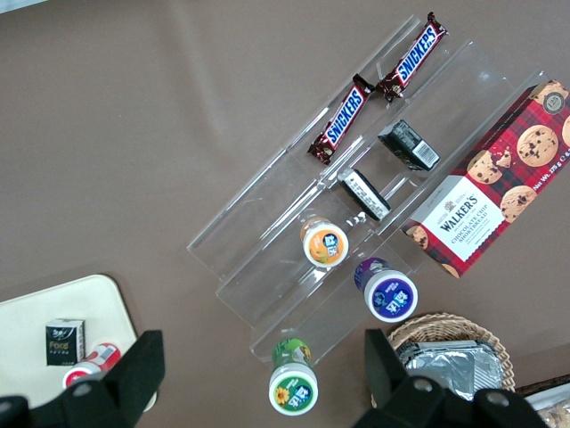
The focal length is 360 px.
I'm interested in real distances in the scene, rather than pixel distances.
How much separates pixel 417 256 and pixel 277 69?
14.64 inches

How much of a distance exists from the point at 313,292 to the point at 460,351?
231mm

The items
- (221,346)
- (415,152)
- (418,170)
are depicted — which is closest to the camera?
(415,152)

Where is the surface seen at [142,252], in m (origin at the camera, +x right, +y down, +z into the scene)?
(-0.242, 0.068, 0.581)

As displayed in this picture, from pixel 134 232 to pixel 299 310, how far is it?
0.981 ft

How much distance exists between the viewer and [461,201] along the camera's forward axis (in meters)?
0.421

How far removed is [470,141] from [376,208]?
24.5 cm

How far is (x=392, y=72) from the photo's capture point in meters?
0.508

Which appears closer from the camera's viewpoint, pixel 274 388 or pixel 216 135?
pixel 274 388

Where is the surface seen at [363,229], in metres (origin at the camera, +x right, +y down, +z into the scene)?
(0.118, 0.029, 0.568)

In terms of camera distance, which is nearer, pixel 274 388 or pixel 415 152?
pixel 274 388

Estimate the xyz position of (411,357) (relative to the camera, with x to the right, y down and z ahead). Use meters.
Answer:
(0.180, 0.217, 0.529)

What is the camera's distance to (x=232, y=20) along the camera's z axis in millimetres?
550

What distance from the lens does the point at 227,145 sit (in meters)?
0.569

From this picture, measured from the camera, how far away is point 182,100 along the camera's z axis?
561 millimetres

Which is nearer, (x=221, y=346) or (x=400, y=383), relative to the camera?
(x=400, y=383)

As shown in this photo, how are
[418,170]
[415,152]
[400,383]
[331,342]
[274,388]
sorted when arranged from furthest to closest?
[331,342]
[418,170]
[415,152]
[274,388]
[400,383]

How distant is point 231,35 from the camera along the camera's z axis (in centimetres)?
55.2

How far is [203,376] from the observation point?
60.5 centimetres

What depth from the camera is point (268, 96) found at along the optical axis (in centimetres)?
56.4

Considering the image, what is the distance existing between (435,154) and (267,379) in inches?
17.89

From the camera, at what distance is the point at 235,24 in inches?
21.68

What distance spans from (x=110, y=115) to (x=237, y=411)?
533mm
